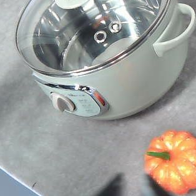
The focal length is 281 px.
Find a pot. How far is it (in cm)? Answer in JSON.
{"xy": [128, 89], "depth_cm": 38.2}
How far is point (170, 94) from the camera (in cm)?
45.3
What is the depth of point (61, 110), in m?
0.405
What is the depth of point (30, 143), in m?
0.498
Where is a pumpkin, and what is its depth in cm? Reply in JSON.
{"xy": [177, 161], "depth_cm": 34.1}
